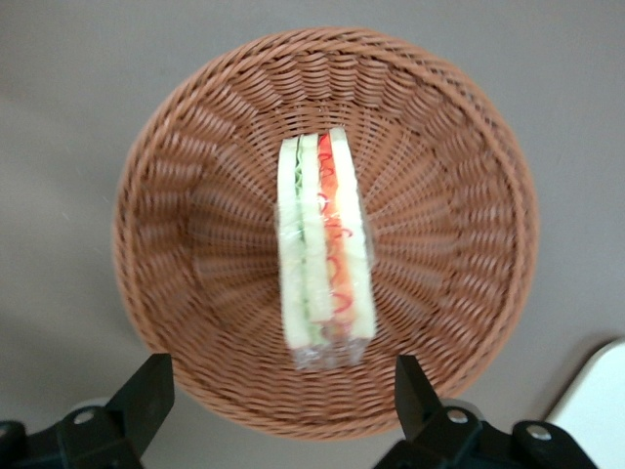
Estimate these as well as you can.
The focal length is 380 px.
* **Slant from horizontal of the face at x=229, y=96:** 63°
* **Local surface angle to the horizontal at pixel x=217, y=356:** 57°
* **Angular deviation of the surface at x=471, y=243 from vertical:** 33°
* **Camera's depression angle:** 78°
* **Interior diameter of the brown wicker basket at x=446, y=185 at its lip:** 27.2 cm
